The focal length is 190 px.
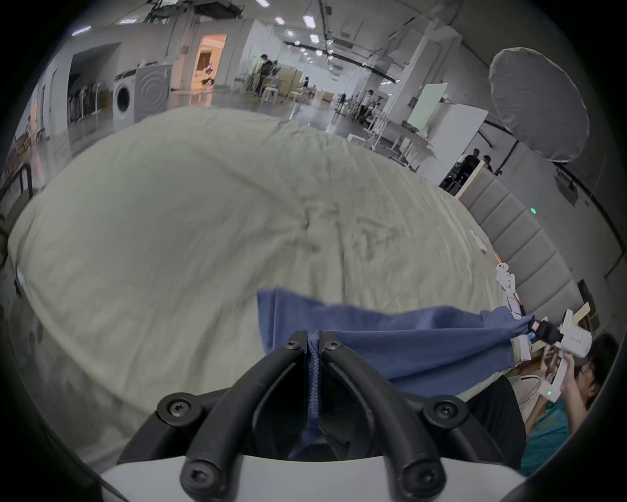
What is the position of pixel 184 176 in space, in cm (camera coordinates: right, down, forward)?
(-25.2, -14.6, 28.7)

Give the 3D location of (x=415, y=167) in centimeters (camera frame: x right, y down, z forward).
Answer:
(206.1, -172.2, 318.3)

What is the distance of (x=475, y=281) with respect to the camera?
425 millimetres

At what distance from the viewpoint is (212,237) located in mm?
228

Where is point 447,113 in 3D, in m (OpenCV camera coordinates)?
(2.588, -2.690, 2.314)

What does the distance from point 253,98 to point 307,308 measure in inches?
230.76

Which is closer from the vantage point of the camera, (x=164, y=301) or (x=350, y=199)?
(x=164, y=301)

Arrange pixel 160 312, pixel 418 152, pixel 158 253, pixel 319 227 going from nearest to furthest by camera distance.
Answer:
pixel 160 312 → pixel 158 253 → pixel 319 227 → pixel 418 152

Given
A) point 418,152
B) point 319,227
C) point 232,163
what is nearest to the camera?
point 319,227

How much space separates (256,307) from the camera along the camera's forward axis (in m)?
0.192

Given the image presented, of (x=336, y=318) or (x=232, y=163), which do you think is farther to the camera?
(x=232, y=163)

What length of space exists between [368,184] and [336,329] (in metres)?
0.461

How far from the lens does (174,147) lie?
0.346 m

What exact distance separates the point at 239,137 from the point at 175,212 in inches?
15.17

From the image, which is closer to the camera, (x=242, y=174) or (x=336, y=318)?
(x=336, y=318)

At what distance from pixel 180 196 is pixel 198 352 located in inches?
9.74

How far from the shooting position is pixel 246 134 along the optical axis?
1.674 feet

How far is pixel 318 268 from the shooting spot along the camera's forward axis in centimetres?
25.5

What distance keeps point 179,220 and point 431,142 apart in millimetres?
4106

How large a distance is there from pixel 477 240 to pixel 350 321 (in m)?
0.882

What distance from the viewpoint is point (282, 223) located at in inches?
11.31

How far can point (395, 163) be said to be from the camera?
93.8 centimetres

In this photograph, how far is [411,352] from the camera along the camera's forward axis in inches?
6.72
